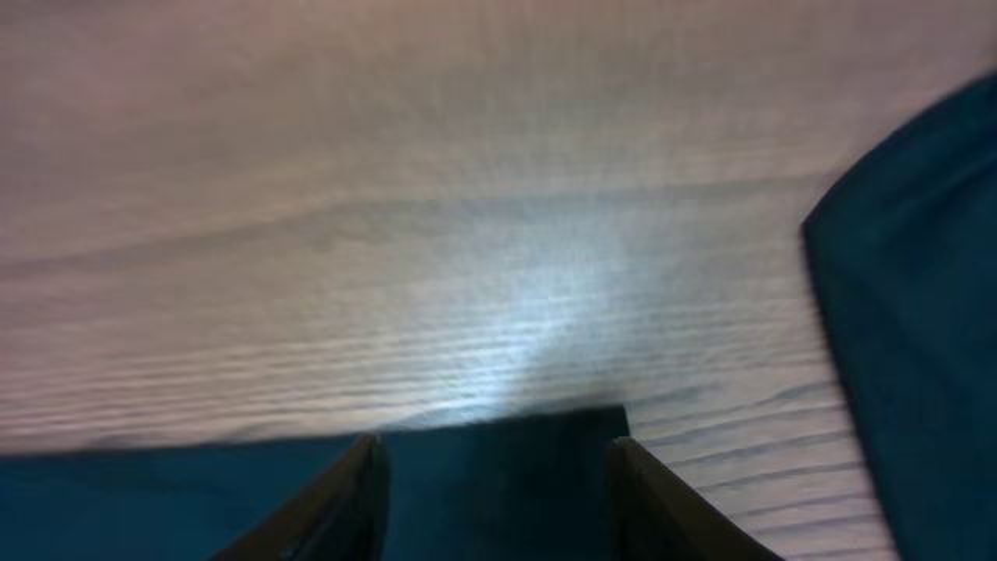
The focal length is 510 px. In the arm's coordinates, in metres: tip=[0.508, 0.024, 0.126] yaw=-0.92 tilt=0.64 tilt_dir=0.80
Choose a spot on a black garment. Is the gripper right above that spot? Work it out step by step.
Black garment: at (901, 225)
Spot straight below the gripper: (524, 418)
Offset right in the image: about 0.151 m
Offset up in the image: about 0.078 m
Image right, in the arm's axes = (cos(yaw), sin(yaw)) = (cos(-0.92), sin(-0.92)) = (0.606, -0.796)
Image up, in the arm's axes = (-sin(yaw), cos(yaw)) = (0.796, 0.606)
Move = offset right * image right + offset up * image up = 0.151 * (0.606, -0.796) + 0.078 * (0.796, 0.606) = (0.154, -0.073) m
Goal = tip + move = (0.508, 0.024) + (0.154, -0.073) = (0.662, -0.049) m
Distance to move = sqrt(0.154^2 + (-0.073)^2) = 0.170 m
Lined up (within 0.02 m)? 0.170 >= 0.02, so no
